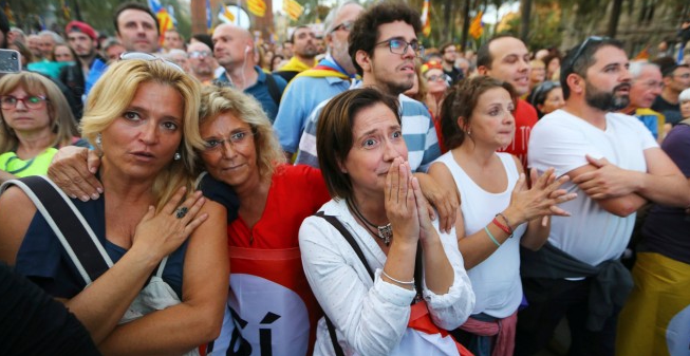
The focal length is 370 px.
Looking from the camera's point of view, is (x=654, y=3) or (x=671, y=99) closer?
(x=671, y=99)

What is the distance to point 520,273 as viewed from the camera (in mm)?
2494

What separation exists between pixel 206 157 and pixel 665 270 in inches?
123

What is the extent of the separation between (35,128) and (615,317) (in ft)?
13.8

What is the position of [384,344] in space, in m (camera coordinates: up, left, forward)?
(-0.62, -0.15, 1.36)

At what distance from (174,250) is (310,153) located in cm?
121

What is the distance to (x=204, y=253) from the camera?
5.03 ft

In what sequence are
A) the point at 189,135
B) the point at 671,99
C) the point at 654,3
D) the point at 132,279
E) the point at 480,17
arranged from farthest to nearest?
the point at 654,3 > the point at 480,17 > the point at 671,99 > the point at 189,135 > the point at 132,279

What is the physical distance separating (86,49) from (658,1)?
28.7 metres

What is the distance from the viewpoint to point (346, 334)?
4.66 ft

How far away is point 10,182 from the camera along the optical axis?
4.52 feet

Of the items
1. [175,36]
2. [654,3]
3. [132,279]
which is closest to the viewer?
[132,279]

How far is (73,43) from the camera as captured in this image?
594 centimetres

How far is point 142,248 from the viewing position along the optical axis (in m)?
1.40

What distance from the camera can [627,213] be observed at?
219 centimetres

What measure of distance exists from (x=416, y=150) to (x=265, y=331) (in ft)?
4.87

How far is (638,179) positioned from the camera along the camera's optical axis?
7.23ft

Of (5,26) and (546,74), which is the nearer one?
(5,26)

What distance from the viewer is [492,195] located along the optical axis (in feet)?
7.02

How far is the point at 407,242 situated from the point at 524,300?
5.09 feet

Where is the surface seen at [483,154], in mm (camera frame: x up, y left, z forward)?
(143, -848, 2251)

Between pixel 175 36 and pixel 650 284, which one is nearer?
pixel 650 284

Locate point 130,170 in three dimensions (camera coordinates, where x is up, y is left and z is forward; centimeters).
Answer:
(3, 88, 150)
